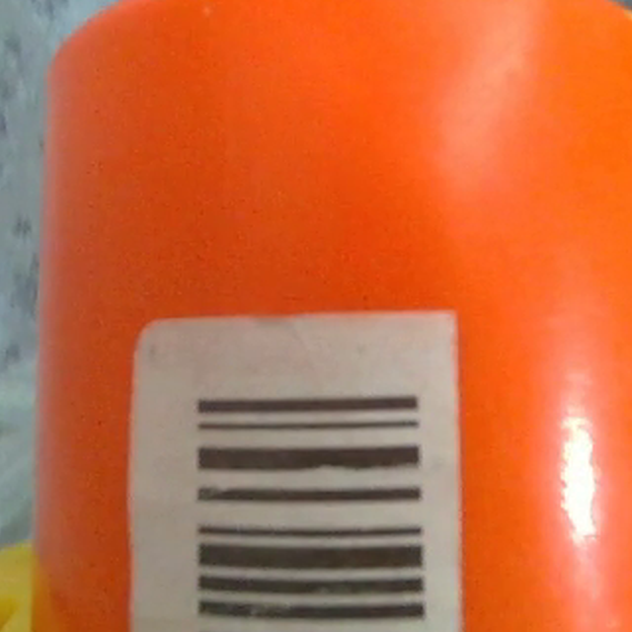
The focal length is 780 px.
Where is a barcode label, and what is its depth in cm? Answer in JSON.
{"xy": [297, 597], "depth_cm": 5.1}
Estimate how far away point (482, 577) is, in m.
0.051
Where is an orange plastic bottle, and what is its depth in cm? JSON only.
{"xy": [364, 459], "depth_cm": 5.2}
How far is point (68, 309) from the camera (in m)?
0.061
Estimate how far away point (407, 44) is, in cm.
5.4
